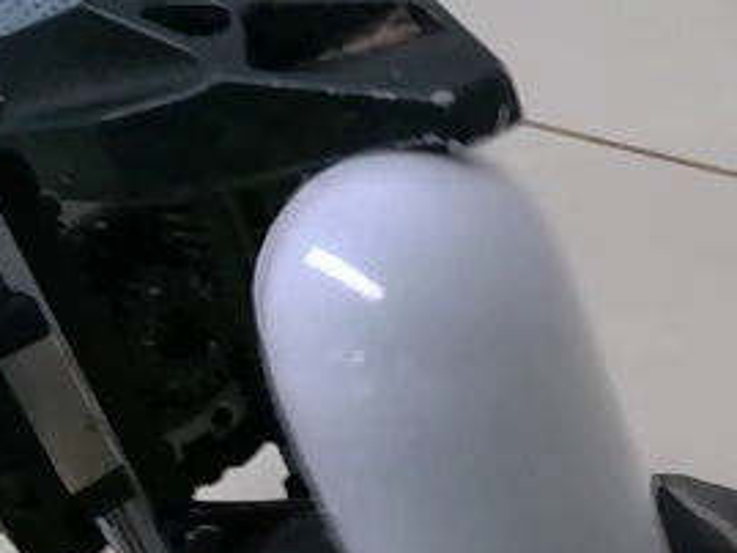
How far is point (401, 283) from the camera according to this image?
0.07m

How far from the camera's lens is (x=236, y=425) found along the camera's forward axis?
0.488 feet

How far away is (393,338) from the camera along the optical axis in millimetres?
68

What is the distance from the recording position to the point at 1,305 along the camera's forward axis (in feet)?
0.45

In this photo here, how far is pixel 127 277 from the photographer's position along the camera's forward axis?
0.14m

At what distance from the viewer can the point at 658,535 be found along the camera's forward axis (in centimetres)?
7.2

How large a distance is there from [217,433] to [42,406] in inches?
0.92

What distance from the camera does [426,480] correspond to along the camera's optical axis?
6.9 cm

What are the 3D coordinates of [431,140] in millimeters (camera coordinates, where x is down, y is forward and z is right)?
(-10, 80, 5)

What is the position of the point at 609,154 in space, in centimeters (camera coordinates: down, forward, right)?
(-4.8, 43.8, 9.8)

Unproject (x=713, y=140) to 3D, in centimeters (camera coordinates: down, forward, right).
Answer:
(-5.1, 40.8, 13.1)

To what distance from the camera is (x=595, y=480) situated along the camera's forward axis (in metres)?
0.07

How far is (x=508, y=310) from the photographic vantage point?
6.7 centimetres
